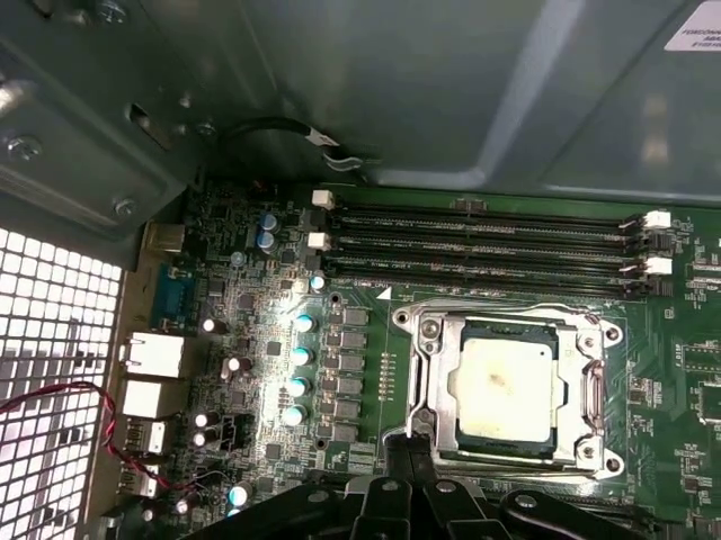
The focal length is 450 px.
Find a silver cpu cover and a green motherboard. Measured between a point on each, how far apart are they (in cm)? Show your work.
Silver cpu cover: pixel (507, 381), depth ≈ 19.2 cm
Green motherboard: pixel (254, 281), depth ≈ 21.7 cm
Gap in the image plane ≈ 12.3 cm
Depth gap = 21.7 - 19.2 = 2.5 cm
Straight-line distance = √(gap in the image plane² + depth gap²) = √(12.3² + 2.5²) = 12.6 cm
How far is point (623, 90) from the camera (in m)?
0.13
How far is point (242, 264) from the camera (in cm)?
21.8
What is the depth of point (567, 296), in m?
0.20
